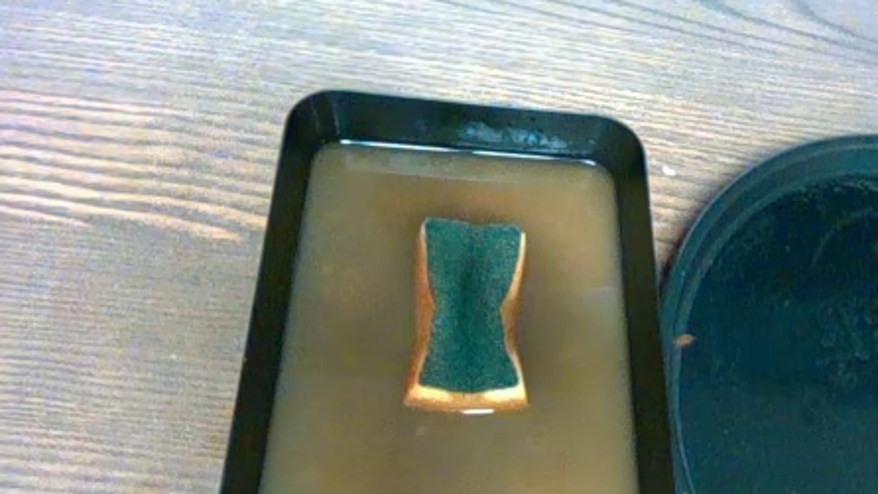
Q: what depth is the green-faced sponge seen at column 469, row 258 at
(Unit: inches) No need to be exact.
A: Approx. 12 inches.
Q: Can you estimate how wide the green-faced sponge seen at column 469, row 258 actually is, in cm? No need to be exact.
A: Approx. 5 centimetres.
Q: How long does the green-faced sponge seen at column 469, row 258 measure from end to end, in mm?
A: Approx. 93 millimetres.
